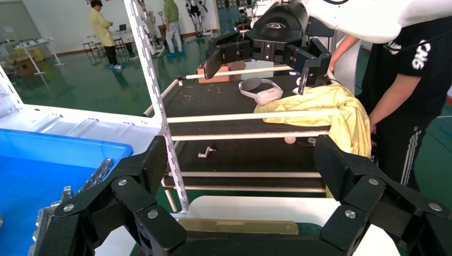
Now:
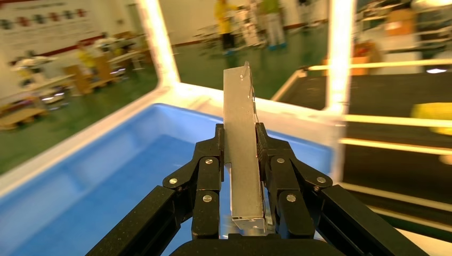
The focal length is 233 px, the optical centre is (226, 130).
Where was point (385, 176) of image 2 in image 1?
[248, 160]
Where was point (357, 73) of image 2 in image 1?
[220, 80]
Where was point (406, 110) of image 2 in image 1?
[253, 107]
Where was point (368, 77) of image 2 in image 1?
[229, 82]
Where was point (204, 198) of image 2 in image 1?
on the gripper
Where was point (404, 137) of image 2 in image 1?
[245, 128]
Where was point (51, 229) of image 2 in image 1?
out of view
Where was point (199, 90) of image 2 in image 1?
[47, 110]
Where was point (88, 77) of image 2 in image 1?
out of view
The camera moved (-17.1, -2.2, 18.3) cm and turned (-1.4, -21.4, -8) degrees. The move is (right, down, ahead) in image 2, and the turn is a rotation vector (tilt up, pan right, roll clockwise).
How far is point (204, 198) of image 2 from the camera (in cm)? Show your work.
In image 1: it moves with the camera, so can't triangulate
Depth ~ 9.6 cm
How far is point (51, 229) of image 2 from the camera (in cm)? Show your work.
In image 1: out of view, so can't triangulate
Depth ~ 33.1 cm
